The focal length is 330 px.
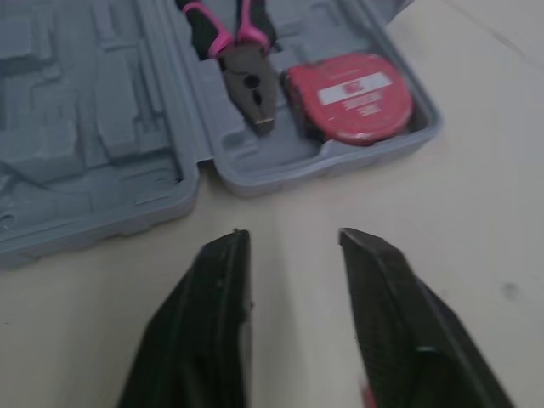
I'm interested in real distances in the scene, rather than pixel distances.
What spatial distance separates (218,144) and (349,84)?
80 millimetres

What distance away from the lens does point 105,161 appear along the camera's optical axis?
171 mm

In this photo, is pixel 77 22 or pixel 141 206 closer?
pixel 141 206

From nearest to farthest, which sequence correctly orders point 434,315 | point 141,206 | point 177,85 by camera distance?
1. point 434,315
2. point 141,206
3. point 177,85

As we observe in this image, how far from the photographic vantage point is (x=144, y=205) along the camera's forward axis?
6.04 inches

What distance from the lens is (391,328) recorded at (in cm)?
6.3

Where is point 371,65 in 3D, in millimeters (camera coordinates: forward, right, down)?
(189, 57, -80)

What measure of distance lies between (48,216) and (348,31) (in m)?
0.209

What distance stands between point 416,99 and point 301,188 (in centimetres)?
8.2

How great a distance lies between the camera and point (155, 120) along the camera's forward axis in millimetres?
183

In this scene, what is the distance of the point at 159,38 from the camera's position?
20.2 cm

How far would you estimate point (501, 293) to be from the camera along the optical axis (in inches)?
6.53

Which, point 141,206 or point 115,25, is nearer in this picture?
point 141,206

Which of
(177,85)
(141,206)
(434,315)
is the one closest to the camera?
(434,315)

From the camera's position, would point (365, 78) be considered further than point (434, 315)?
Yes

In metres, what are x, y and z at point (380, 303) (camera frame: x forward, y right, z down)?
(0.069, 0.022, 0.020)

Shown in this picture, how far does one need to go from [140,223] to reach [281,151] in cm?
8.1

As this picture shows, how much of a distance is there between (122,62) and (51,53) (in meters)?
0.043

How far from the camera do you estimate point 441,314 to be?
2.41 inches

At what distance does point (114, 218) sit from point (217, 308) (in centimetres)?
10.7

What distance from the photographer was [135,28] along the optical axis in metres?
0.212

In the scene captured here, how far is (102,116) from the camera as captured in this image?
0.576 feet

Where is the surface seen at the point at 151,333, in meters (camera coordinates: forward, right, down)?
(0.061, -0.022, 0.024)
